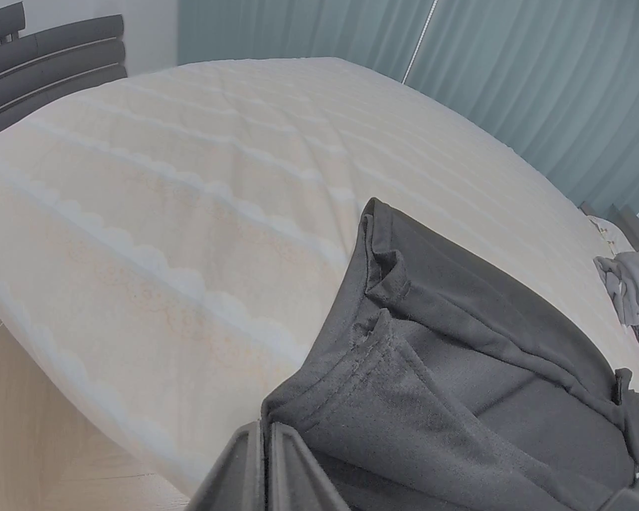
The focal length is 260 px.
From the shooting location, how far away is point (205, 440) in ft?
0.289

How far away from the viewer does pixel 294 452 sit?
0.206ft

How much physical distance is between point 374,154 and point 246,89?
0.238 meters

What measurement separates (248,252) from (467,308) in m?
0.154

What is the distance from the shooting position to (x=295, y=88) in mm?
459

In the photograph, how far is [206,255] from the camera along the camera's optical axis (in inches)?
5.76

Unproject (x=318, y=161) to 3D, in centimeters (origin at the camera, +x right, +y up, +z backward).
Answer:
(0.1, 9.6, -26.4)

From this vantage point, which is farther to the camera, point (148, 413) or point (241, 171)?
point (241, 171)

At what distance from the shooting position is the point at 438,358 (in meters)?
0.145

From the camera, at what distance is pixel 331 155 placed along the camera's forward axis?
28.2cm

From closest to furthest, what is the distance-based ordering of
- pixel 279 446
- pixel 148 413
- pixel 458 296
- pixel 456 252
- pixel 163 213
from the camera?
pixel 279 446 → pixel 148 413 → pixel 163 213 → pixel 458 296 → pixel 456 252

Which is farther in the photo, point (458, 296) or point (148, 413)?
point (458, 296)

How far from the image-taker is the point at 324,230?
0.196 meters

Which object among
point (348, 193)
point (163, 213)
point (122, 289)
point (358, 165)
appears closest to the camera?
point (122, 289)

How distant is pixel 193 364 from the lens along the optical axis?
10.5cm

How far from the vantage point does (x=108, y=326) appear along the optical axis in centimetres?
10.1

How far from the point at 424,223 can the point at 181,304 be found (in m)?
0.229

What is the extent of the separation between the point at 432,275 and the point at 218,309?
14.8 centimetres

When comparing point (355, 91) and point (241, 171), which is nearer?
point (241, 171)

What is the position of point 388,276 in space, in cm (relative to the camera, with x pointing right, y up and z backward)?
(4.1, -1.2, -15.3)

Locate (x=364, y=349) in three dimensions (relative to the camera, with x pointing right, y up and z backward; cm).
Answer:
(2.4, -4.8, -13.0)

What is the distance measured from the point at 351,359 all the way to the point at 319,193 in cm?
14.6

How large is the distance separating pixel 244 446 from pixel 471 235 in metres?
0.302
